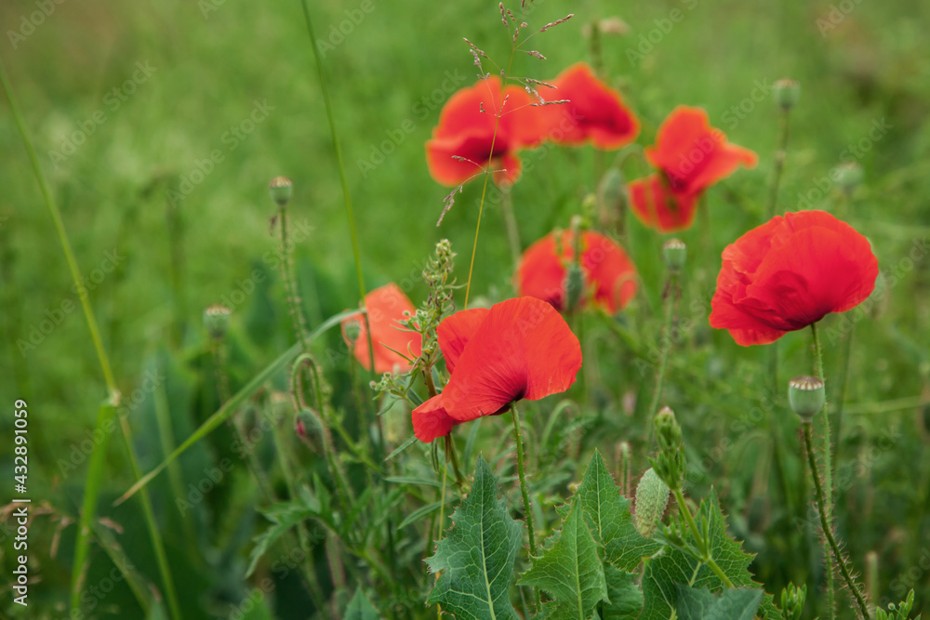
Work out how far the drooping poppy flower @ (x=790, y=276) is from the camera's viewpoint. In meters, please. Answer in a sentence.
From where the picture was taken, the drooping poppy flower @ (x=790, y=276) is about 0.471 meters away.
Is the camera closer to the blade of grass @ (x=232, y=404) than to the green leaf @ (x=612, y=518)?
No.
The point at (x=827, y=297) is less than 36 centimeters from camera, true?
No.
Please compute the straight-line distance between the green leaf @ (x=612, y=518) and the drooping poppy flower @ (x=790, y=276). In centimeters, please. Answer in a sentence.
The estimated distance from the drooping poppy flower @ (x=790, y=276) to the green leaf @ (x=612, y=518) is 12.2 centimeters.
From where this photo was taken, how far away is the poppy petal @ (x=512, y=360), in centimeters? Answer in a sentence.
The estimated depth of the poppy petal @ (x=512, y=360) from the camera is 46.2 centimeters.
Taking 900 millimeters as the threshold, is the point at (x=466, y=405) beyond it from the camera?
No.
